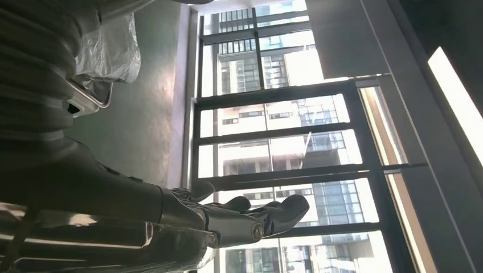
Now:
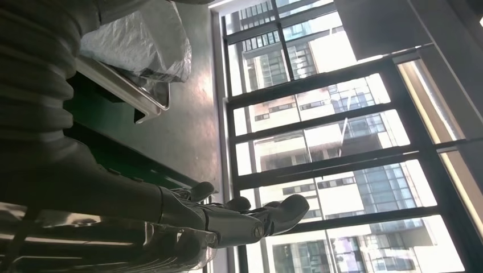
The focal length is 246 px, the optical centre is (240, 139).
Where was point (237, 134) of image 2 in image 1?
[201, 136]
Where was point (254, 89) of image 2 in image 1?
[226, 92]
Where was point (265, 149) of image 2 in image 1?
[229, 154]
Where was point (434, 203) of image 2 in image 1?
[377, 220]
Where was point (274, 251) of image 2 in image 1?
[227, 255]
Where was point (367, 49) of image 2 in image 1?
[334, 70]
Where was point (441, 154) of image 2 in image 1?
[388, 175]
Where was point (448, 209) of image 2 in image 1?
[387, 226]
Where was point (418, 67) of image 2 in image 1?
[377, 93]
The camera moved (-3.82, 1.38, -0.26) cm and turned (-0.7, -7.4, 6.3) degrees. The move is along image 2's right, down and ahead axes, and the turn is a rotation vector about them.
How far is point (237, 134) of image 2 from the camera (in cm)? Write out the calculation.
Match in image 1: (201, 136)
Lens distortion: small
With the camera's turn undone = (201, 136) rotated by (0.7, 7.4, -6.3) degrees = (233, 136)
Shift in x = 233 - 237 = -4 px, too small to triangulate
Depth by eye ≈ 324.3 cm
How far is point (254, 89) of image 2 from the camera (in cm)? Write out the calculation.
Match in image 1: (226, 92)
Lens distortion: small
With the camera's turn undone = (226, 92) rotated by (0.7, 7.4, -6.3) degrees = (253, 89)
Shift in x = 253 - 254 = -1 px, too small to triangulate
Depth by eye ≈ 335.7 cm
